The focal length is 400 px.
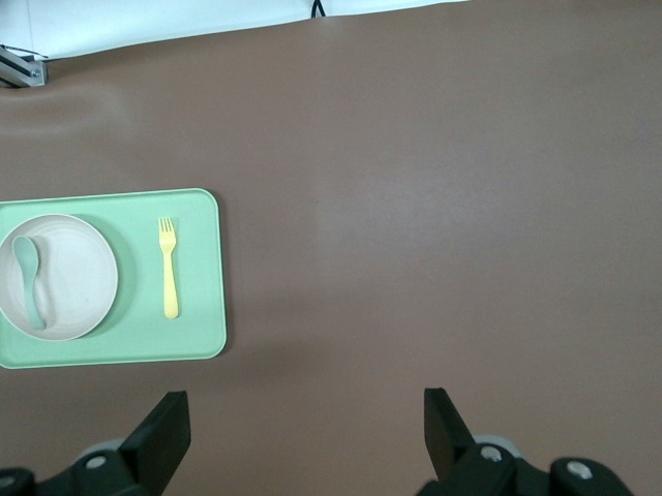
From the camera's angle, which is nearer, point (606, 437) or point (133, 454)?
point (133, 454)

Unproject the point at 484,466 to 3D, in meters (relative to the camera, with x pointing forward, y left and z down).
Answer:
(0.099, -0.038, 0.054)

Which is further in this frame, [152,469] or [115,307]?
[115,307]

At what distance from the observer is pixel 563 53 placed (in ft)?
1.98

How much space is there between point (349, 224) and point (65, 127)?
0.48 meters

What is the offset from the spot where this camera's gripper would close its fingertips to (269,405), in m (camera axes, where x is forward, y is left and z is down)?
(0.461, 0.090, 0.185)

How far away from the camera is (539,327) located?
0.61m

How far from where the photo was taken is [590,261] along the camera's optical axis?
0.61 m

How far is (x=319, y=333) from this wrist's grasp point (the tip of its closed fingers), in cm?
46.3

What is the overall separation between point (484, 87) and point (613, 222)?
0.937 feet

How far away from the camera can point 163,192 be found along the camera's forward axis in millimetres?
626

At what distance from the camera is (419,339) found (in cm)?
61.6

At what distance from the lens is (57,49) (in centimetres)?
63.3

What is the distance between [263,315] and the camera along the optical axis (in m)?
0.62

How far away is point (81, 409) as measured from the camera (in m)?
0.64

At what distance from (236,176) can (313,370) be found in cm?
32.6

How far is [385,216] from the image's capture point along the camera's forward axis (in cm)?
61.7

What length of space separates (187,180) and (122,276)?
0.603 feet

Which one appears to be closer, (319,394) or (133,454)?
(133,454)

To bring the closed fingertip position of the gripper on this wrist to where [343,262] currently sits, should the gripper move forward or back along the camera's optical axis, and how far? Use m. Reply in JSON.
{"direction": "forward", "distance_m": 0.456}

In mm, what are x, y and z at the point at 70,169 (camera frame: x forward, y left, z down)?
(634, 420, -128)

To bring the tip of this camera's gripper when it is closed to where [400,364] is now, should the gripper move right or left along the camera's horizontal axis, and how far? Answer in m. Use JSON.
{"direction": "right", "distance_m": 0.115}

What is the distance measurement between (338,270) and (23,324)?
500mm

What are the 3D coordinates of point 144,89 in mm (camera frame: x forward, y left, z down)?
(629, 300, -254)

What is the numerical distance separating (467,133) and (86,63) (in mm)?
611
